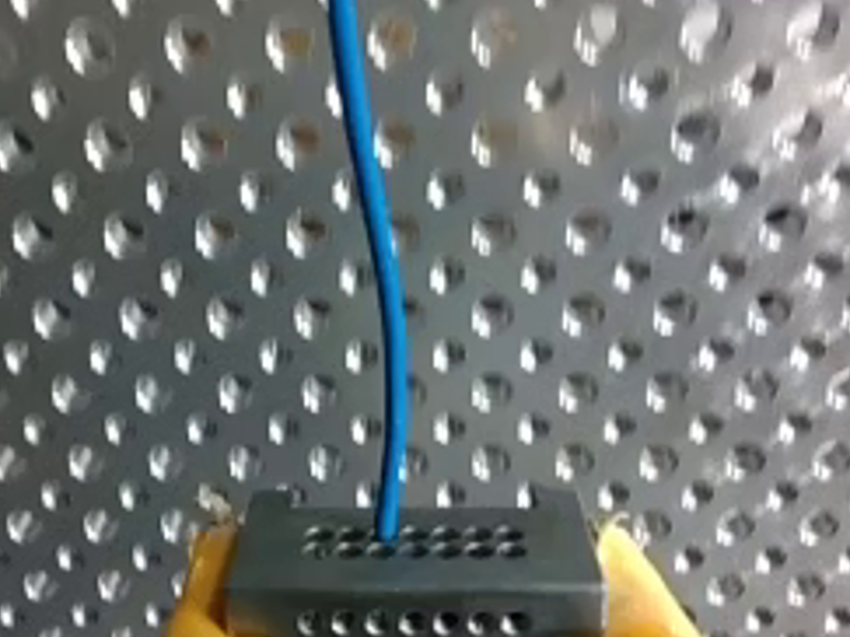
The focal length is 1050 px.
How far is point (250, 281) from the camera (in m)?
0.23
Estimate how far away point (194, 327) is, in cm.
24.1
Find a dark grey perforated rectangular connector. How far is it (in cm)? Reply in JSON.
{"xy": [466, 596], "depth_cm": 11.3}
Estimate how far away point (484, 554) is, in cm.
12.0
